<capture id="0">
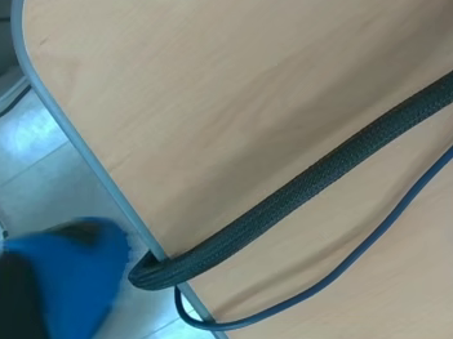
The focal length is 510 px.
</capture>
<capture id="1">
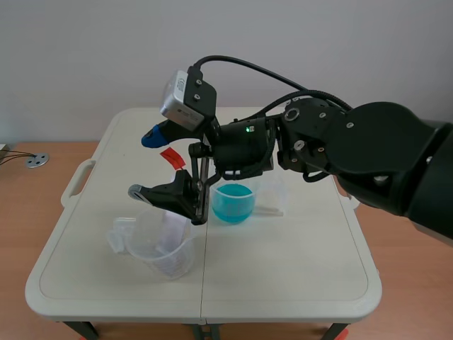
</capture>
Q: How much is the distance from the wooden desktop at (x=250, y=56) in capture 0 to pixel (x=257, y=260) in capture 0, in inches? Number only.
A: 4.8
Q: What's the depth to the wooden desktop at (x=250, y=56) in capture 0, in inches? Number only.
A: 11.2
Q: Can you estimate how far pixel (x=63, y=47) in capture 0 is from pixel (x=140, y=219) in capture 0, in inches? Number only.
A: 4.1
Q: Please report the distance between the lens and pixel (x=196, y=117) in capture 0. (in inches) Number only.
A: 11.6
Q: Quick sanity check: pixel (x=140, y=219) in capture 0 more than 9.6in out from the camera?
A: Yes.
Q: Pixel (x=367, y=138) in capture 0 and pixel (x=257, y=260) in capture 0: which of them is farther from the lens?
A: pixel (x=257, y=260) in capture 0
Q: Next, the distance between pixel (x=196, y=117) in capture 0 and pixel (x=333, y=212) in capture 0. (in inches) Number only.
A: 3.9
